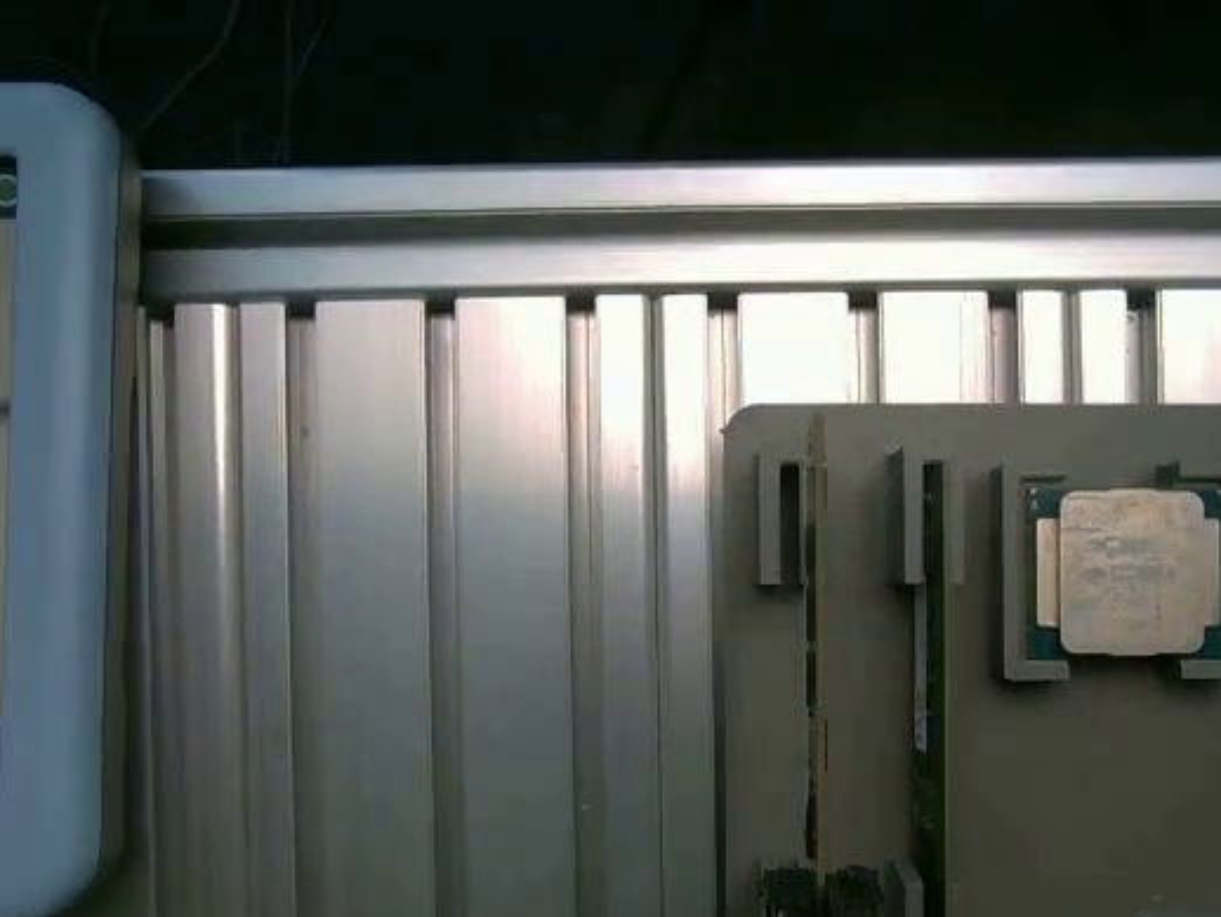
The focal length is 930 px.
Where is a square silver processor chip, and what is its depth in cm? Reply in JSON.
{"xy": [1132, 571], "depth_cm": 24.2}
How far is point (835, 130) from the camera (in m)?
1.079
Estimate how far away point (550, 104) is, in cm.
108.9
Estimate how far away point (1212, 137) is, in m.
1.095
